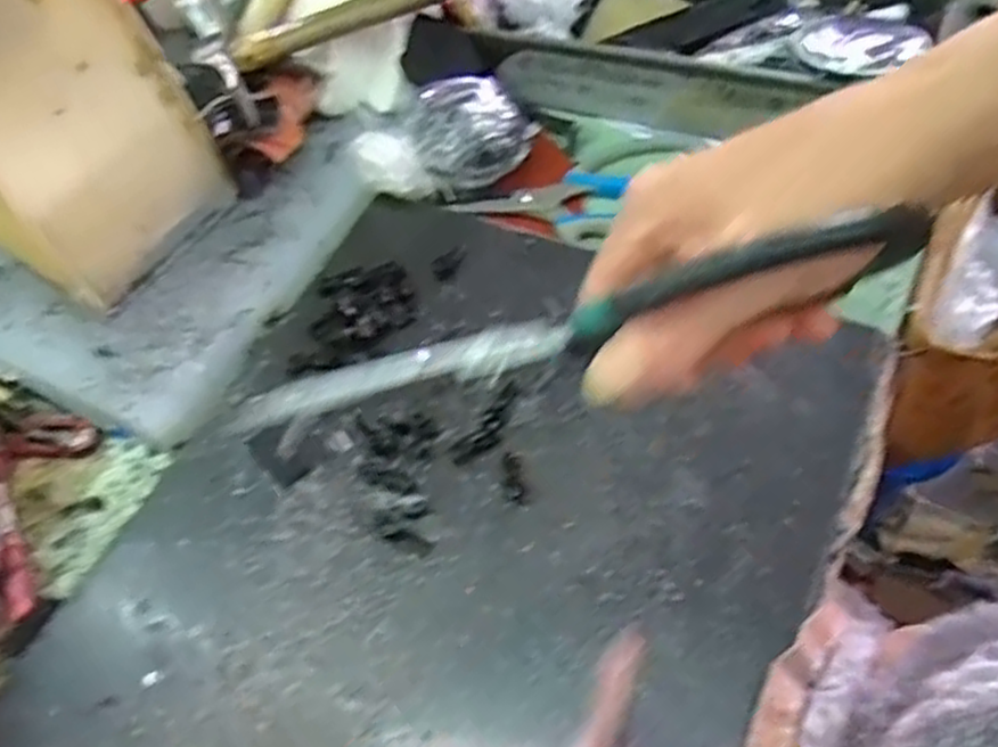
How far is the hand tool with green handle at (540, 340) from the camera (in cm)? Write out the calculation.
Edge pixels: (262, 394), (929, 237)
Actual size ≈ 18.8 cm
Size in pixels = sqrt((929 - 262)^2 + (394 - 237)^2) = 685 px
Focal length ≈ 870 px
Depth = focal length * actual size / size in pixels = 870 * 18.8 / 685 = 23.9 cm
